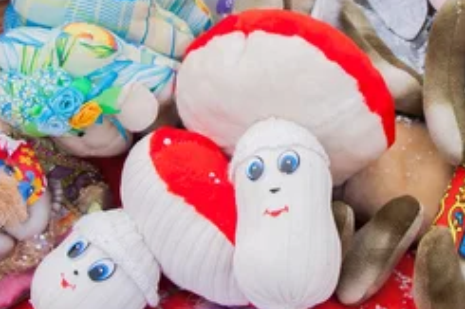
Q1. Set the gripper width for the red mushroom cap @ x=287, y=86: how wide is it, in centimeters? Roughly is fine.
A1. 16 cm

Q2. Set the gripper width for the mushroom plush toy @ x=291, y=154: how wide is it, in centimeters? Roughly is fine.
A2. 20 cm

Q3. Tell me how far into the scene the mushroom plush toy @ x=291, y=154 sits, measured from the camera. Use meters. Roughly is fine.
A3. 1.02 m

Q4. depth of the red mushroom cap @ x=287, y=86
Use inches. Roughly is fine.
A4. 41 in

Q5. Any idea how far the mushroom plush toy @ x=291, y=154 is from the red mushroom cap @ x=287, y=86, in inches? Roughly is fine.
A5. 2 in

